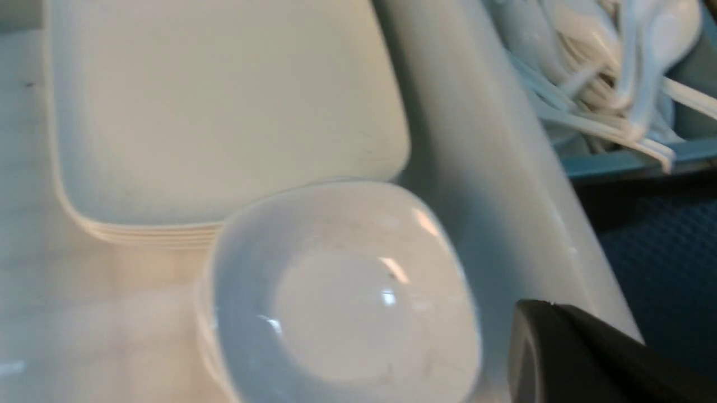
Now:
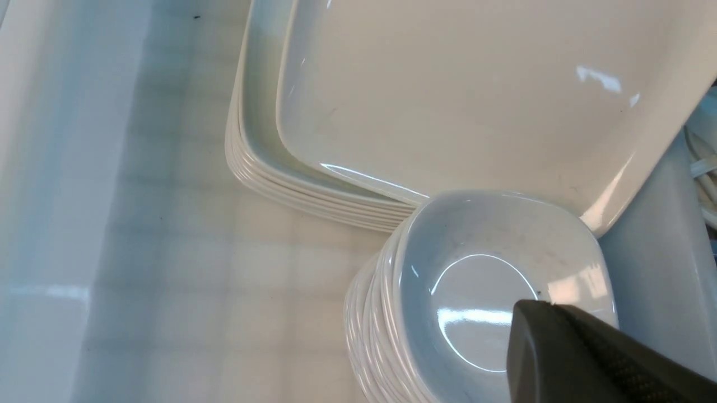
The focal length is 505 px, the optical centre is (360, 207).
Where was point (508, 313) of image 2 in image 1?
[361, 309]
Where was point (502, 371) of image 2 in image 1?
[362, 374]
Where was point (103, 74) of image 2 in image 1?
out of view
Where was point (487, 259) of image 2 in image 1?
[326, 259]
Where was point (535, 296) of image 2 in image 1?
[389, 281]
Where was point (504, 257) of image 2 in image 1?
[346, 250]
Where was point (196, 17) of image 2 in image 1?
[38, 89]
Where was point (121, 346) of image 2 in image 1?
out of view
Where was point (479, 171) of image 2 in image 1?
[336, 157]
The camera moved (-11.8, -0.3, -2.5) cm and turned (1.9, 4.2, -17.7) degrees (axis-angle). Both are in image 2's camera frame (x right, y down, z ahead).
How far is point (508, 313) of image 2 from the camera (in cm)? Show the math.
Same point in image 1: (361, 309)
Lens distortion: small
Corrected for the turn = (361, 309) rotated by (-1.9, -4.2, 17.7) degrees = (290, 317)
Disparity in x = 290 - 508 = -218 px
Pixels from centre = 290 - 360 = -70 px
Depth = (focal length * move right - pixels from centre * move ahead) / disparity = (505 * (-11.8) - (-70) * (-2.5)) / (-218) = (-5959 - 175) / (-218) = -6134 / (-218) = 28.1 cm
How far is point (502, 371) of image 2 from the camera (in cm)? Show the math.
Same point in image 1: (362, 374)
Lens distortion: small
Corrected for the turn = (362, 374) rotated by (-1.9, -4.2, 17.7) degrees = (271, 380)
Disparity in x = 271 - 502 = -231 px
Pixels from centre = 271 - 360 = -89 px
Depth = (focal length * move right - pixels from centre * move ahead) / disparity = (505 * (-11.8) - (-89) * (-2.5)) / (-231) = (-5959 - 222.5) / (-231) = -6181.5 / (-231) = 26.8 cm
